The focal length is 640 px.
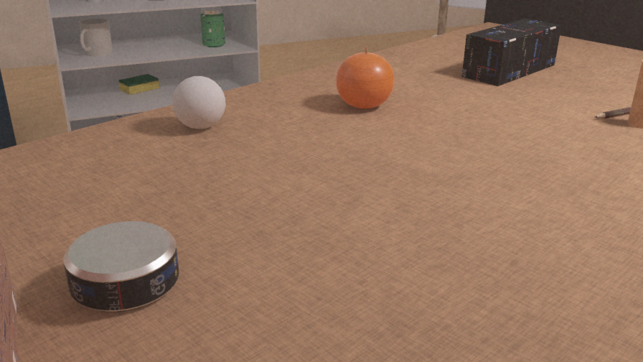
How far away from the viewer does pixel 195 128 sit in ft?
2.635

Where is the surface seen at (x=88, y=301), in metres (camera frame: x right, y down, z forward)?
(-0.173, 0.089, 0.473)

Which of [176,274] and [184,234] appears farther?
[184,234]

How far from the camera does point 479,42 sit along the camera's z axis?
0.992m

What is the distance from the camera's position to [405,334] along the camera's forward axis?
460mm

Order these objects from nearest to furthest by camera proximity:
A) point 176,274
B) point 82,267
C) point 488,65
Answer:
point 82,267 < point 176,274 < point 488,65

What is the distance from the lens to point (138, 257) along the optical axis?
483mm

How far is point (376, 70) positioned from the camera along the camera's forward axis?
0.849 meters

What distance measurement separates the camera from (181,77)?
2.228 m

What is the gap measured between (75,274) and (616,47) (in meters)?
1.115

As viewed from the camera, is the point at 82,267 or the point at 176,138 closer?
the point at 82,267

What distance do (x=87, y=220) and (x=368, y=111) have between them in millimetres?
422

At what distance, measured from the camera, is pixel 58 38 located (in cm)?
202.1

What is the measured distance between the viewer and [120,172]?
70.0 cm

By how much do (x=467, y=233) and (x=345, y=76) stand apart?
0.344 m

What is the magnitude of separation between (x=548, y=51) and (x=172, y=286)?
32.16 inches

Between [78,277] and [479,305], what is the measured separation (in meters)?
0.303

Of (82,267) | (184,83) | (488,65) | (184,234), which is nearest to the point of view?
(82,267)

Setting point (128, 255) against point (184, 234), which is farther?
point (184, 234)

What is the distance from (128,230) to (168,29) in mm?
1756

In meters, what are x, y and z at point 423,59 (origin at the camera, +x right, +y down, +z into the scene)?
(0.181, -0.214, 1.127)

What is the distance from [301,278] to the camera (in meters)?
0.522

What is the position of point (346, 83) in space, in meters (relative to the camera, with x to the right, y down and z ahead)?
(0.034, -0.131, 0.857)
